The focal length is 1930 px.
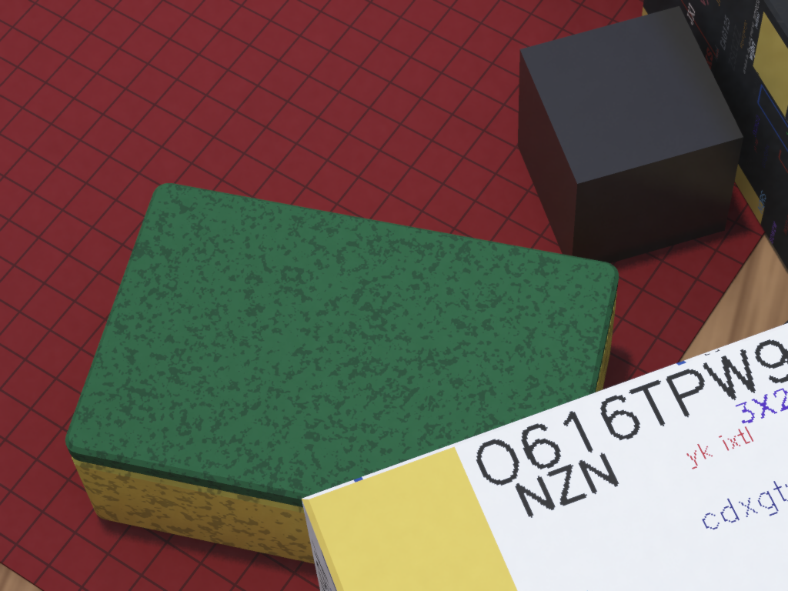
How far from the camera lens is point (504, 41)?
1.651ft

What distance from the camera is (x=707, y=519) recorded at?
0.840ft

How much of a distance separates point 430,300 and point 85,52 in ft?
0.459

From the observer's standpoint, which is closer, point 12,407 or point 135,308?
point 135,308

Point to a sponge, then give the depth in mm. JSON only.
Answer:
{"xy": [315, 359], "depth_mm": 415}

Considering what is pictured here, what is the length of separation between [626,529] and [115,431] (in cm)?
17.7

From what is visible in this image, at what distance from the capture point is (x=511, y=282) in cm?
42.3

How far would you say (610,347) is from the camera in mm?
449

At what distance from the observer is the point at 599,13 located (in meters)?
0.507

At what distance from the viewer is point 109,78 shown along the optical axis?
1.649 feet

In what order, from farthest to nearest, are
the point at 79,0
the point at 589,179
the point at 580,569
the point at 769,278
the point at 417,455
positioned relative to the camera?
1. the point at 79,0
2. the point at 769,278
3. the point at 589,179
4. the point at 417,455
5. the point at 580,569

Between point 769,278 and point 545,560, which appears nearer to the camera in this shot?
point 545,560

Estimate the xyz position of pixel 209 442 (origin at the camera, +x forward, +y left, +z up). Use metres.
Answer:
(0.406, 0.039, -0.031)

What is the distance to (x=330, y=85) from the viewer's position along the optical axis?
0.498m

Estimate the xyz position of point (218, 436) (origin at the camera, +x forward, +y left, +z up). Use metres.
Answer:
(0.407, 0.037, -0.030)

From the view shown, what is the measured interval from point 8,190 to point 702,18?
178 mm

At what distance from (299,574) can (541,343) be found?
76 millimetres

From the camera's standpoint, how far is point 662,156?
0.435m
